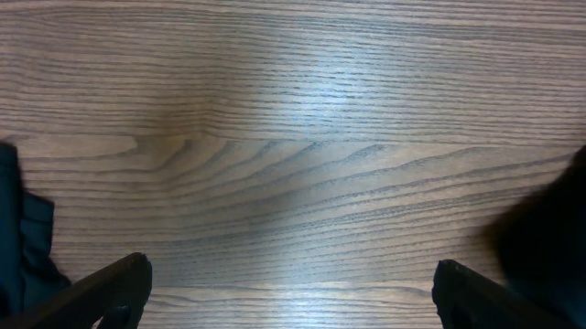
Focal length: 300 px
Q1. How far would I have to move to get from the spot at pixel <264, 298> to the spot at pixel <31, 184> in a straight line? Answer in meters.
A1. The estimated distance from the spot at pixel <31, 184> to the spot at pixel <264, 298> is 0.198 meters.

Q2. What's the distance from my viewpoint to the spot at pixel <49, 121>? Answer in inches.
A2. The camera sees the spot at pixel <49, 121> at a depth of 8.3 inches.

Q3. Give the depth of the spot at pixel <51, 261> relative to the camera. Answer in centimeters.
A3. The z-distance from the camera to the spot at pixel <51, 261> is 22.7 centimeters.

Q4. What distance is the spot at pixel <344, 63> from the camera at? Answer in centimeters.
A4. The distance between the lens and the spot at pixel <344, 63> is 22.2 centimeters.

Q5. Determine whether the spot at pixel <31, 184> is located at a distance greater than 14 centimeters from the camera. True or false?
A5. true

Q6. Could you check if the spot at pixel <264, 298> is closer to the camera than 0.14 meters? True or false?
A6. false

